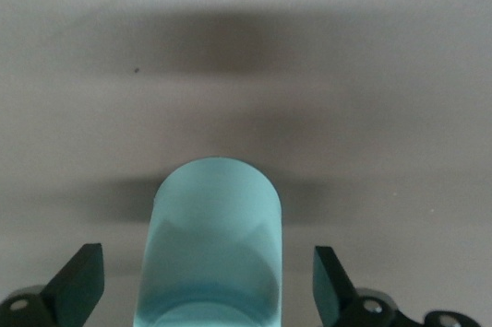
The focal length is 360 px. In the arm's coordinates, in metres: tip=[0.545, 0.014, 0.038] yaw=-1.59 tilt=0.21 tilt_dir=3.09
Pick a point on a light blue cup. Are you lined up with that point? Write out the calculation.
Light blue cup: pixel (211, 275)
Where the gripper would land: (216, 206)
Offset right in the picture ≈ 0.003 m
Offset up in the picture ≈ 0.019 m (as if seen from straight overhead; perspective puts the point's pixel below the landing spot)
Picture right, in the arm's axes = (cos(yaw), sin(yaw)) = (cos(-1.59), sin(-1.59)) = (-0.019, -1.000)
Picture up, in the arm's axes = (-sin(yaw), cos(yaw)) = (1.000, -0.019)
Move = offset right · picture right + offset up · picture up = 0.003 · (-0.019, -1.000) + 0.019 · (1.000, -0.019) = (0.019, -0.003) m
Goal = tip + move = (0.545, 0.014) + (0.019, -0.003) = (0.564, 0.011) m
Distance to move = √(0.019² + (-0.003)²) = 0.019 m
Lined up (within 0.02 m)? 0.019 < 0.02, so yes
